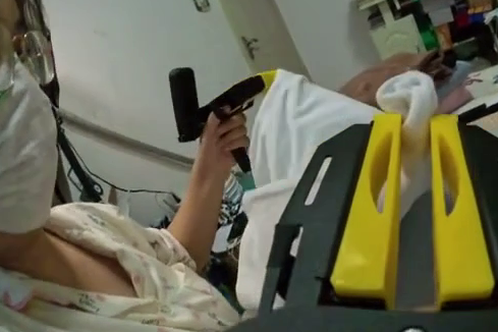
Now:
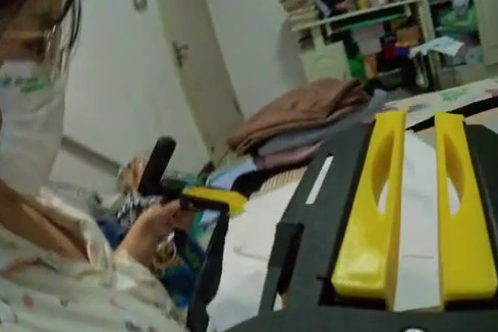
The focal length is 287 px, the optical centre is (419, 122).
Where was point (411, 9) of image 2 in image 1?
out of view
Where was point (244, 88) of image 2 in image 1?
[319, 73]
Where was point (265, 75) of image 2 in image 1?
[340, 56]
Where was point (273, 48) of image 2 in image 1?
[344, 28]
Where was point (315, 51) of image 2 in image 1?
[385, 27]
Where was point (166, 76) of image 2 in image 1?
[242, 70]
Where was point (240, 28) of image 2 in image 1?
[309, 12]
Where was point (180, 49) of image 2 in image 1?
[250, 42]
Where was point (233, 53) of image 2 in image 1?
[306, 38]
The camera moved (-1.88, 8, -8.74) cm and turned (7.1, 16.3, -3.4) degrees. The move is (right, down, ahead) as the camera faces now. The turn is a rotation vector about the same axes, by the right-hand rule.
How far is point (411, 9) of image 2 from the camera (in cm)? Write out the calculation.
Match in image 1: out of view, so can't triangulate
Depth ≈ 391.7 cm
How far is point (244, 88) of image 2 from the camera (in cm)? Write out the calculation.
Match in image 1: (319, 73)
Lens distortion: too large to triangulate
Depth ≈ 404.5 cm
